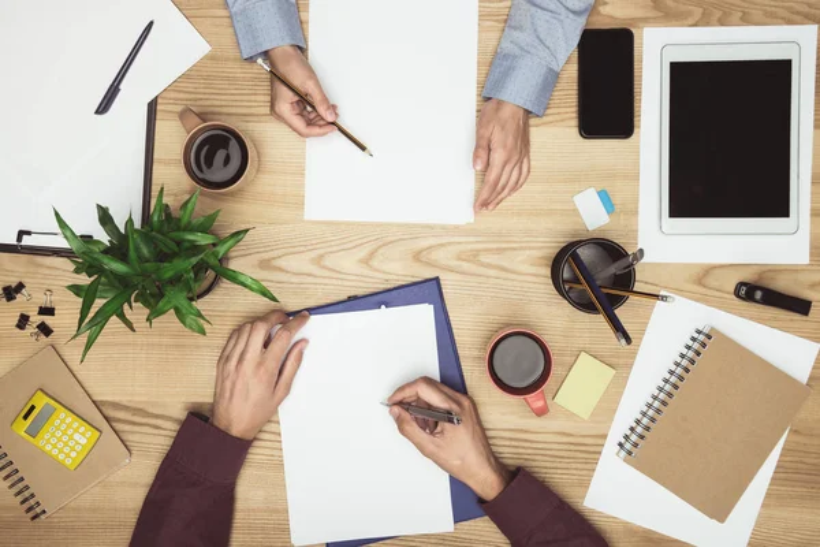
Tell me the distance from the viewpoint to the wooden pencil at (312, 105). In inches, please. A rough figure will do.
37
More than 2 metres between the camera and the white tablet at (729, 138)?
No
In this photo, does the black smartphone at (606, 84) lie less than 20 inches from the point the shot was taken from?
No
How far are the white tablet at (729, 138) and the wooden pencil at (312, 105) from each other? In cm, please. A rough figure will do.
52
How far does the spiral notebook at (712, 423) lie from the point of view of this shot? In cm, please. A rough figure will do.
97
